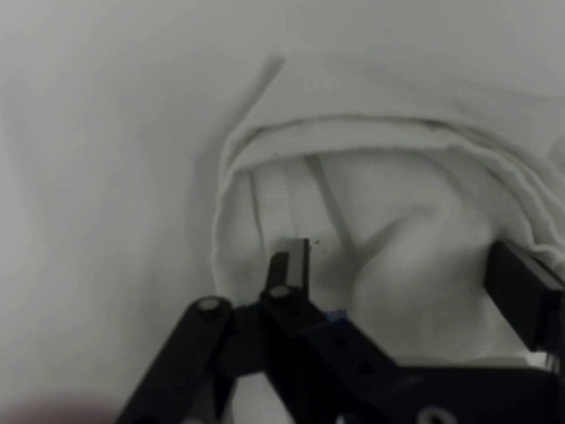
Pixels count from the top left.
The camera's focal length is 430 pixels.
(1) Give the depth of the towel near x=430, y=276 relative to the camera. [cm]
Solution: 15.7 cm
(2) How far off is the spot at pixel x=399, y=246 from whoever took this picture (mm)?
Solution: 154 mm
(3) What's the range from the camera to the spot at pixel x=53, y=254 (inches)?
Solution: 7.1 in
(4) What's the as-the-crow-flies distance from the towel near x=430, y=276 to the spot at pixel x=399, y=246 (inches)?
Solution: 0.7 in
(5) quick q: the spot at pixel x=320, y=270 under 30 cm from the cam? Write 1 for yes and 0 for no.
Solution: 1
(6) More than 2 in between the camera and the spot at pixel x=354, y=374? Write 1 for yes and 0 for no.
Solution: 1
